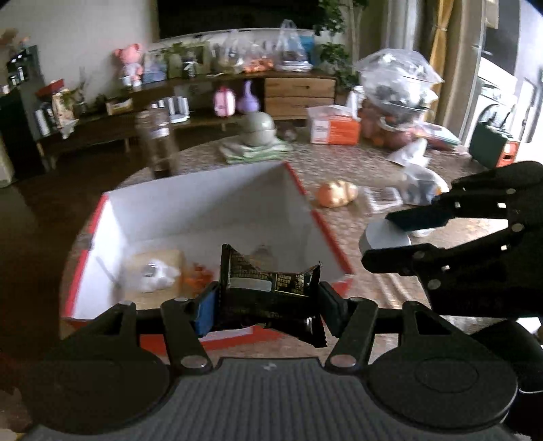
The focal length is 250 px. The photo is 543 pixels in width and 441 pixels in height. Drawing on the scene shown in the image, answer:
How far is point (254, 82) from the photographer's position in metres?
1.601

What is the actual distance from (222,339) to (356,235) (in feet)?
0.887

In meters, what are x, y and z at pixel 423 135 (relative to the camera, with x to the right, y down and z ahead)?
(0.490, -0.287, 0.663)

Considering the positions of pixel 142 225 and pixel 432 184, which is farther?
pixel 432 184

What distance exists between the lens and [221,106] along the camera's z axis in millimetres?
1630

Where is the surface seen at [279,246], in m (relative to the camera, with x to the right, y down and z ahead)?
(0.016, 0.031, 0.382)

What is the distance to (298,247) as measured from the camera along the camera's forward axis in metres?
0.364

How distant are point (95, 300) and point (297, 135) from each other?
63.3cm

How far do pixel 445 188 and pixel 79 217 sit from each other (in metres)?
1.731

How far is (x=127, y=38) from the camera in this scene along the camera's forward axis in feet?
4.480

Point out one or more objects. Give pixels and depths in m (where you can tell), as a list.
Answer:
- red box (326, 231): 0.259 m
- yellow toy (336, 193): 0.422 m
- round silver tin (382, 237): 0.173 m
- bright window (529, 67)
- black snack packet (267, 288): 0.132 m

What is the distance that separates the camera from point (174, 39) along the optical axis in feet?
4.784

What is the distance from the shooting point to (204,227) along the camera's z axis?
15.90 inches

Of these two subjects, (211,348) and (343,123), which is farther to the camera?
(343,123)

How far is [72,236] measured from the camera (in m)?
1.130

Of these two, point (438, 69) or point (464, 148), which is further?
point (438, 69)

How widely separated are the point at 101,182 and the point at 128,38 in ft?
3.891

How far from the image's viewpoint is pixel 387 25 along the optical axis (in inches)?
50.14
